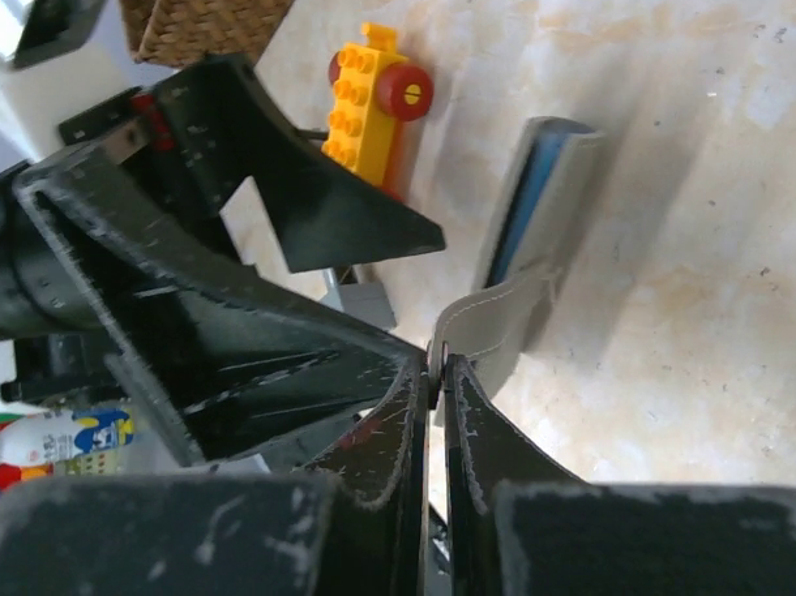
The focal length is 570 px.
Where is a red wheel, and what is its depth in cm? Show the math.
Pixel: (403, 86)
Endpoints: (376, 91), (433, 91)
Span in pixels = 433 − 376 = 57 px
True span ≈ 2.9 cm
Depth = focal length × true span / span in pixels = 570 × 2.9 / 57 = 29.0 cm
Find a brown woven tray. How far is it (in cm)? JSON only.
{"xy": [196, 12], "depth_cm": 36.0}
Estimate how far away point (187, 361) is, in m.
0.17
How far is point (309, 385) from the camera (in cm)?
17.5
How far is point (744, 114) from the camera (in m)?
0.18
